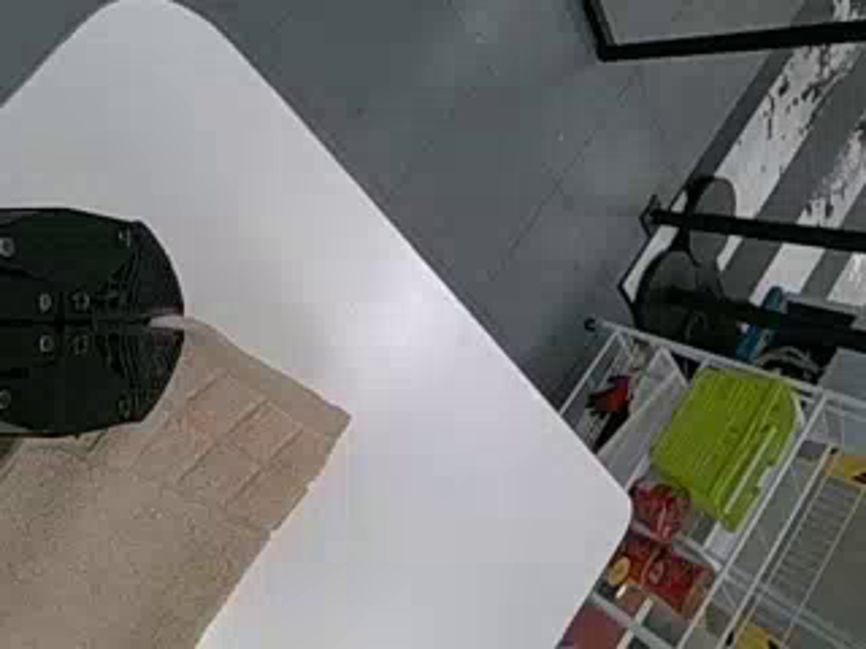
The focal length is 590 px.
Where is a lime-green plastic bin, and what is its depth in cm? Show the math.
Pixel: (726, 436)
Edges: (691, 497), (762, 376)
Span in the image = √((762 − 691)² + (497 − 376)²) = 140 px
Physical span ≈ 34.5 cm
Distance from the camera = focal length × physical span / span in the image = 590 × 34.5 / 140 = 145.4 cm
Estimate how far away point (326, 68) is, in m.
1.140
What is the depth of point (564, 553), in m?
0.516
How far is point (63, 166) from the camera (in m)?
0.220
